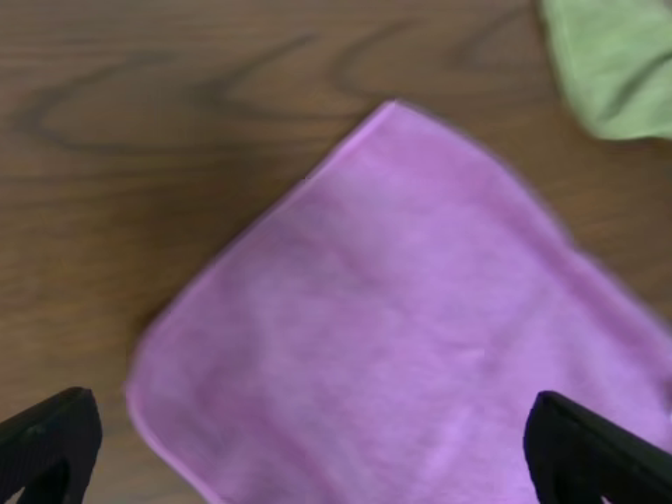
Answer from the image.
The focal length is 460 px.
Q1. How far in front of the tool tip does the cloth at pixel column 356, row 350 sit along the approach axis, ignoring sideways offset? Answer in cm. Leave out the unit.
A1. 14.1

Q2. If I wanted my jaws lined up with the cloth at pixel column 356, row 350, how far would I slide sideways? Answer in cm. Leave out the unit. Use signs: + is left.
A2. -2.8

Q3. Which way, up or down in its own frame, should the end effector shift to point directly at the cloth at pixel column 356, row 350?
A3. down

